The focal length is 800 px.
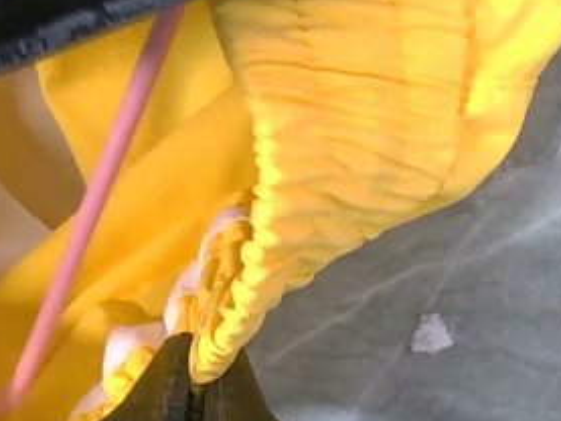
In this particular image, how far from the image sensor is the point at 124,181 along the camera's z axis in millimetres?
195

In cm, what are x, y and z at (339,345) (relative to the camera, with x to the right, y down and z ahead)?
(1.4, 3.3, 19.4)

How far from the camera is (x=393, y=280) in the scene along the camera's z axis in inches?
7.46

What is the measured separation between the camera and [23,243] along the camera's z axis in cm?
20.3

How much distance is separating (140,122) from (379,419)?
3.68 inches

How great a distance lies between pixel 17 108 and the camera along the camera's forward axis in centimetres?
20.1

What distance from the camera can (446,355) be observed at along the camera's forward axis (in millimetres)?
185

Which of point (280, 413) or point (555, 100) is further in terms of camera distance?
point (280, 413)

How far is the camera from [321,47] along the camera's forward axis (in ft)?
0.41

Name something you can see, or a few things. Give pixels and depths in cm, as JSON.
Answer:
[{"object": "shorts", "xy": [379, 83], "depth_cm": 13.0}]

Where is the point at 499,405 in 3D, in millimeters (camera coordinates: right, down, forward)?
(50, 45, 182)

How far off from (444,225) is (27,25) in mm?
116

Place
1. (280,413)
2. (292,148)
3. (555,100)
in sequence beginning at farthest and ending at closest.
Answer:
(280,413) → (555,100) → (292,148)

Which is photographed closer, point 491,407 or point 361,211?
point 361,211

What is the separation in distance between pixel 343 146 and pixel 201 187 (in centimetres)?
6.9

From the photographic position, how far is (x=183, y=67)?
7.64 inches

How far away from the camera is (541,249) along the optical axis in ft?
0.59

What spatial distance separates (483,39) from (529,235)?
56mm
